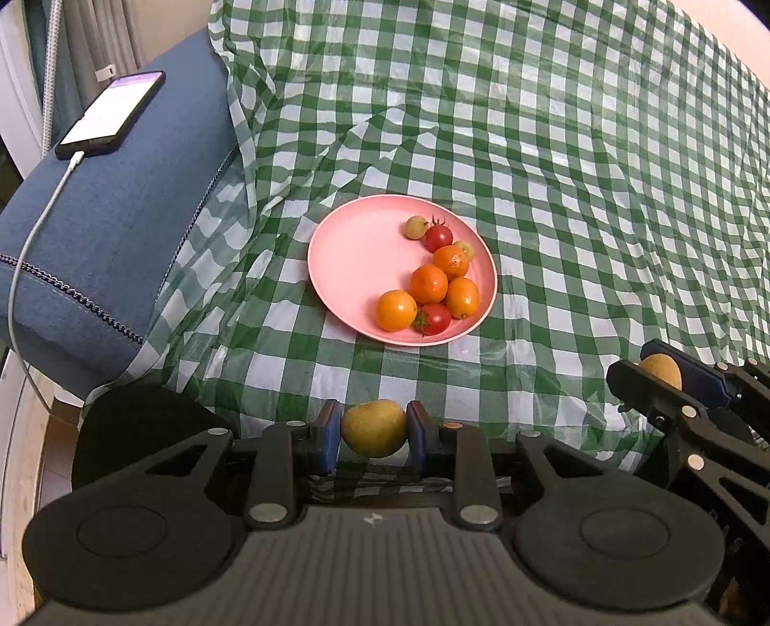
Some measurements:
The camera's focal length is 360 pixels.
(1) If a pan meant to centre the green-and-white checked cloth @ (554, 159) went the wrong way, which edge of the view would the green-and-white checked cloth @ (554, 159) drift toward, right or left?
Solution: right
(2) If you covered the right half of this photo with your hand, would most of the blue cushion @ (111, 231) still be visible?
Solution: yes
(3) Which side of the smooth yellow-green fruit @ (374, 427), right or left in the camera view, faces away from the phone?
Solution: right
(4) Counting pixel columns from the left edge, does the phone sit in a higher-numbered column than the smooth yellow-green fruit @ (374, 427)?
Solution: no
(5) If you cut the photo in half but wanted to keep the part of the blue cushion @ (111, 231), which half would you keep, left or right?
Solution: left
